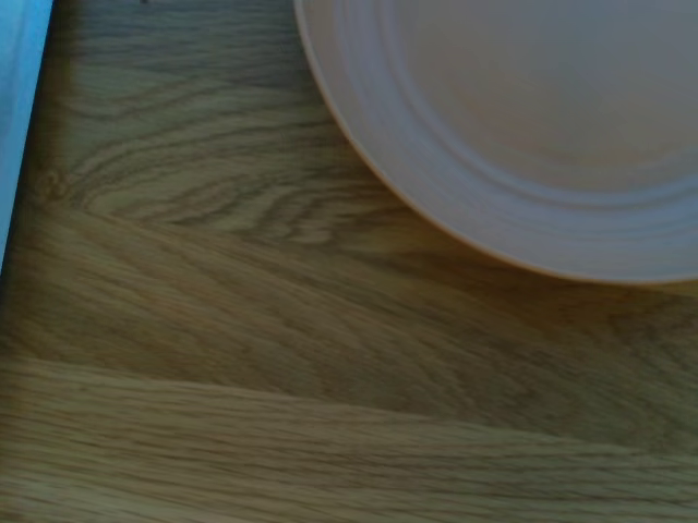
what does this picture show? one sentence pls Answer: A close view of a wood-grain surface with part of a pale round plate and the edge of a light blue object in frame.
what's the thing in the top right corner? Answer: a pale round plate
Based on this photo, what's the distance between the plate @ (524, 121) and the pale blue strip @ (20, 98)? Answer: Looks like 0.162m.
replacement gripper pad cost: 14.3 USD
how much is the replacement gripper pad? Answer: 14.3 USD
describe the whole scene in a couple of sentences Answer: The camera is looking at a brown wood-grain surface, most of which is bare. A pale, round, plate-like dish is cut off by the frame at the upper right, and a light blue straight-edged object pokes in at the upper left. The lighting is fairly dim.
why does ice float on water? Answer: Ice is less dense than liquid water because water expands as it freezes.
